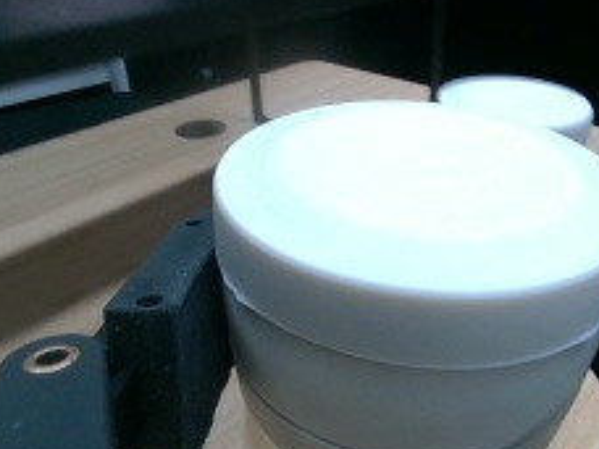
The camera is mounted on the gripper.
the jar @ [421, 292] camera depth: 60 millimeters
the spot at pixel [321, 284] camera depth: 64 millimeters
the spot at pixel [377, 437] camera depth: 71 millimeters
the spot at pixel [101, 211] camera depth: 379 millimeters
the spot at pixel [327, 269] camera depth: 63 millimeters
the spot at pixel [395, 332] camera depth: 63 millimeters
